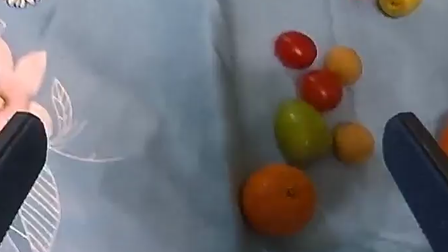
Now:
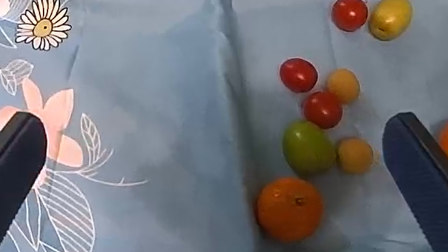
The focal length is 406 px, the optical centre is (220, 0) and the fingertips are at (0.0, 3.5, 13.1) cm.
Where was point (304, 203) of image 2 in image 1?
[295, 194]
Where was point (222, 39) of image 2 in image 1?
[213, 4]
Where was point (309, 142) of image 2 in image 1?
[303, 124]
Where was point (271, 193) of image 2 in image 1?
[259, 181]
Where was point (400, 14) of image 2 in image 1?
out of view
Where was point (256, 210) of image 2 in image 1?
[241, 199]
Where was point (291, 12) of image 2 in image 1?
out of view
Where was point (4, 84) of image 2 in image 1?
out of view
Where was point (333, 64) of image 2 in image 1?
[334, 41]
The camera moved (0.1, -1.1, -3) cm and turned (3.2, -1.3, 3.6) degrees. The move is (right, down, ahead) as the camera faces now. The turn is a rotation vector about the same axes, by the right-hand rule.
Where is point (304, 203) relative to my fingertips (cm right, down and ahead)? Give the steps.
In image 1: (295, 194)
Lens distortion: too large to triangulate
Estimated depth: about 21.7 cm
Right of the camera: about 5.1 cm
Down from the camera: about 12.1 cm
Offset = (right, down, depth) - fingertips = (5.1, 12.1, 21.7) - (0.0, 3.5, 13.1) = (5.1, 8.6, 8.6) cm
Would closing now pinch that exact spot? no
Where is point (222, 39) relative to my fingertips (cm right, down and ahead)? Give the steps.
In image 1: (213, 4)
Lens distortion: small
Corrected for the turn = (213, 4) rotated by (-3.2, 1.3, -3.6) degrees = (223, 27)
Disparity in y = 27 - 39 = -12 px
Pixels from centre = 27 - 0 = 27 px
Depth = (focal length * move down - pixels from centre * move ahead) / disparity = (406 * (-1.1) - 27 * (-3)) / (-12) = (-446.6 - (-81)) / (-12) = -365.6 / (-12) = 30.5 cm
Right of the camera = (x - centre x) * depth / focal length = (222 - 220) * 30.5 / 406 = 0.2 cm
Down from the camera = (y - centre y) * depth / focal length = (39 - 0) * 30.5 / 406 = 2.9 cm
Offset = (right, down, depth) - fingertips = (0.2, 2.9, 30.5) - (0.0, 3.5, 13.1) = (0.2, -0.6, 17.4) cm
Would closing now pinch that exact spot? no
